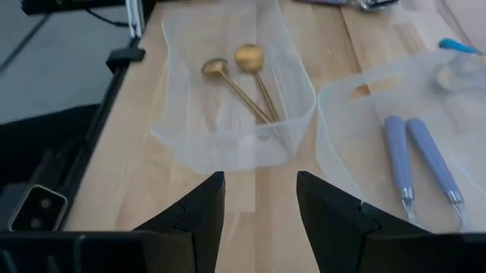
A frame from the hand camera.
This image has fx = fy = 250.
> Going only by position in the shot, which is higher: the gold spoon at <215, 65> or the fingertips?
the gold spoon at <215, 65>
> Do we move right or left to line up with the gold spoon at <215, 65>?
left
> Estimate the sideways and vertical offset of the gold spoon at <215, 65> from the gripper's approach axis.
left by 49 mm; up by 30 mm
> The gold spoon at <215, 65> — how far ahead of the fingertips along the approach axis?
257 mm
